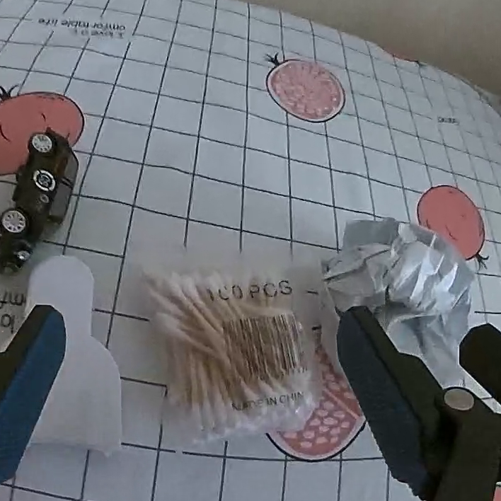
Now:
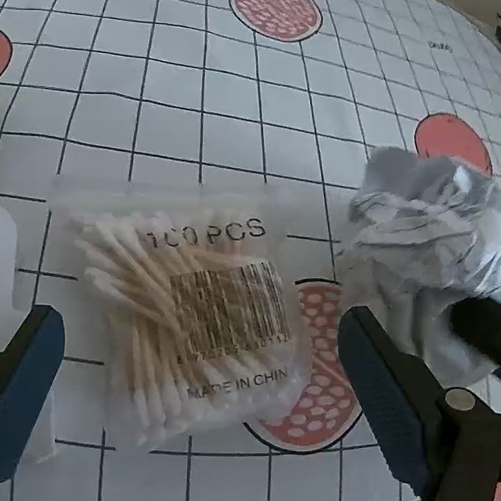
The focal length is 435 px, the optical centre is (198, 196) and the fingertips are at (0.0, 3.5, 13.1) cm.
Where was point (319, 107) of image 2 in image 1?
[338, 183]
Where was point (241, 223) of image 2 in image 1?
[274, 284]
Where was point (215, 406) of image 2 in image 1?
[250, 417]
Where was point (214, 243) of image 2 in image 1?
[254, 298]
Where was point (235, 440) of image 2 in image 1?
[260, 447]
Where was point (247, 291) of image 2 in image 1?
[277, 334]
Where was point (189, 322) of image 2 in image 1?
[235, 356]
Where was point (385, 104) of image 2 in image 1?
[394, 179]
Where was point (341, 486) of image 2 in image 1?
[339, 489]
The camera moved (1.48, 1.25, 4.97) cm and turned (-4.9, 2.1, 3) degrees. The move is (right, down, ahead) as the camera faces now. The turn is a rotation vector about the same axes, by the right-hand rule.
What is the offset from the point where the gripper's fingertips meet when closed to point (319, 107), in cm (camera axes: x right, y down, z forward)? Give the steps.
Same point in image 1: (338, 183)
Lens distortion: too large to triangulate
Depth: about 23.4 cm
Right of the camera: about 6.8 cm
Down from the camera: about -4.9 cm
Offset = (right, down, depth) - fingertips = (6.8, -4.9, 23.4) - (0.0, 3.5, 13.1) = (6.8, -8.4, 10.3) cm
Between the fingers? no
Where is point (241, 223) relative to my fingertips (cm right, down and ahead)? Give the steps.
Same point in image 1: (274, 284)
Lens distortion: too large to triangulate
Depth: about 15.4 cm
Right of the camera = (x - centre x) * depth / focal length = (241 - 198) * 15.4 / 435 = 1.5 cm
Down from the camera = (y - centre y) * depth / focal length = (223 - 196) * 15.4 / 435 = 1.0 cm
Offset = (right, down, depth) - fingertips = (1.5, 1.0, 15.4) - (0.0, 3.5, 13.1) = (1.5, -2.5, 2.3) cm
Between the fingers? no
